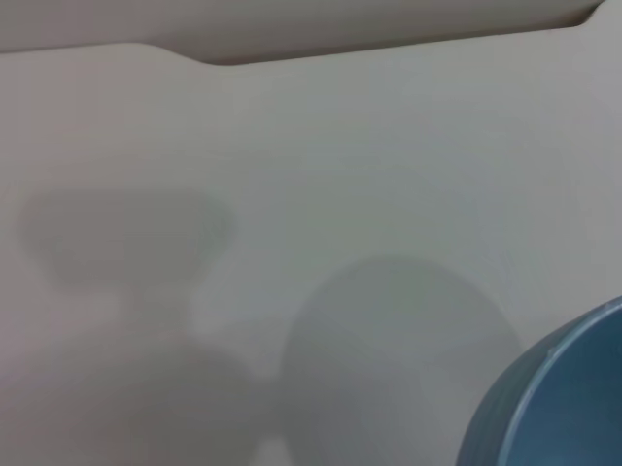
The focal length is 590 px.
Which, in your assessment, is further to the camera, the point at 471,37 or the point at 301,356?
the point at 471,37

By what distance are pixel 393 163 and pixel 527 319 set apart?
12.6 centimetres

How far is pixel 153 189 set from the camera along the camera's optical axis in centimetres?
34.1

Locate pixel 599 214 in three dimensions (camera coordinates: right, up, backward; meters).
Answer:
(0.196, 0.014, -0.398)

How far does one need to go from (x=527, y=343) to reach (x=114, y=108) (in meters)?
0.282

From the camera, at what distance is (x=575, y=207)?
1.299 ft

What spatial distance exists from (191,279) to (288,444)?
0.330ft

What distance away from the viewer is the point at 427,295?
34.8 centimetres

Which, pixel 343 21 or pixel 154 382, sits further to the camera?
pixel 343 21

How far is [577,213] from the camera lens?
39.4cm

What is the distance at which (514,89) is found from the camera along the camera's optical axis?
430 mm

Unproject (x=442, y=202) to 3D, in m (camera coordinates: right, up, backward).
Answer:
(0.088, 0.021, -0.376)

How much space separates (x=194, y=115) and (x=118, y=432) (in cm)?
18.8

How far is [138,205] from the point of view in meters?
0.335

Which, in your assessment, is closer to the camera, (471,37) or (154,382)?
(154,382)

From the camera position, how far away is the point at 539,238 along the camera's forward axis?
380 millimetres

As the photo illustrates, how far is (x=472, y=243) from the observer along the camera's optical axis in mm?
369

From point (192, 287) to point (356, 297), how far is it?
0.302ft

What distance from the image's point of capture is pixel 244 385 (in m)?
0.307

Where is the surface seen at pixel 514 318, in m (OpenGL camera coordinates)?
(0.125, -0.050, -0.354)

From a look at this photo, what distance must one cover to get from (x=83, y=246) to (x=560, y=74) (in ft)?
1.175
